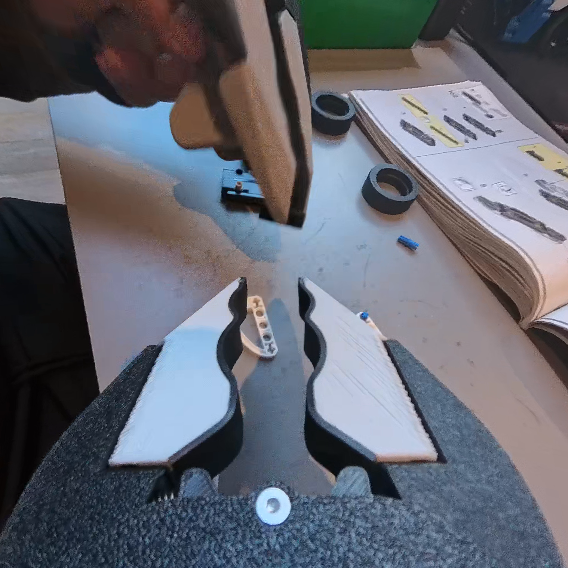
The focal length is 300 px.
Operator: What's the distance to the spot at pixel (22, 109) from the camera position? In millimeters, please. A rough figure will do. Tell me briefly.
Robot: Roughly 1178 mm.
Operator: Check if the open instruction booklet at (523, 203) is closer to camera than the spot at pixel (407, 381).
Robot: Nope
Operator: Can you tell how far the spot at pixel (222, 364) is from the camera? In millimeters, please. A rough figure will do. Tell me briefly.
Robot: 85 mm, roughly.
